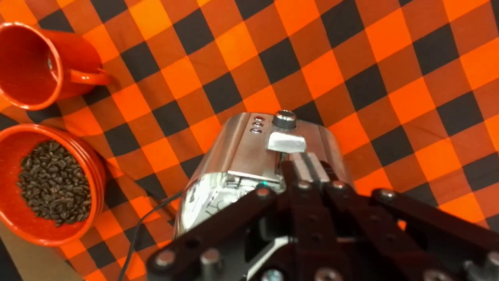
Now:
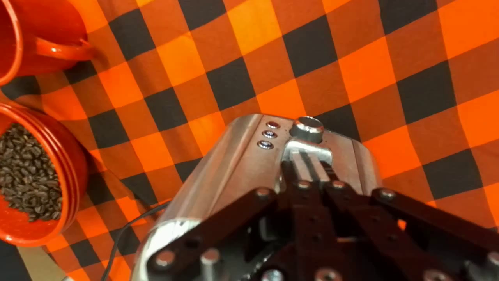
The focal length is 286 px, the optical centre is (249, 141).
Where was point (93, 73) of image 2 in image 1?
[108, 95]
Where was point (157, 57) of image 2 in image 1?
[161, 77]
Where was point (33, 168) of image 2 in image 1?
[60, 178]
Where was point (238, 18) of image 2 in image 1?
[224, 44]
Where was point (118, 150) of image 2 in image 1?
[131, 156]
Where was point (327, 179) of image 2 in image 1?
on the gripper
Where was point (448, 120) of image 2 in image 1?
[383, 106]
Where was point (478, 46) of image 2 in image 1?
[395, 52]
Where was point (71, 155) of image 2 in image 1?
[96, 162]
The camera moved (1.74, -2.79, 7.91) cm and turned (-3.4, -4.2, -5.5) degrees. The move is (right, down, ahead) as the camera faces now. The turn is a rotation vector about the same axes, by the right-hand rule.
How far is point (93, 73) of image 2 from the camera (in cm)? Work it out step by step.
Same point in image 1: (108, 95)
Lens distortion: small
Corrected for the turn = (108, 95) rotated by (3.4, 4.2, 5.5) degrees = (137, 67)
Disparity in x = 137 − 93 = 44 px
Pixels from centre = 137 − 249 = -112 px
Depth = (focal length × move right − pixels from centre × move ahead) / disparity = (286 × 1.74 − (-112) × 7.91) / 44 = (497.64 − (-885.92)) / 44 = 1383.56 / 44 = 31.4 cm
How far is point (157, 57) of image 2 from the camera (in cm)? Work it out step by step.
Same point in image 1: (161, 77)
Lens distortion: small
Corrected for the turn = (161, 77) rotated by (3.4, 4.2, 5.5) degrees = (190, 53)
Disparity in x = 190 − 157 = 33 px
Pixels from centre = 190 − 249 = -59 px
Depth = (focal length × move right − pixels from centre × move ahead) / disparity = (286 × 1.74 − (-59) × 7.91) / 33 = (497.64 − (-466.69)) / 33 = 964.33 / 33 = 29.2 cm
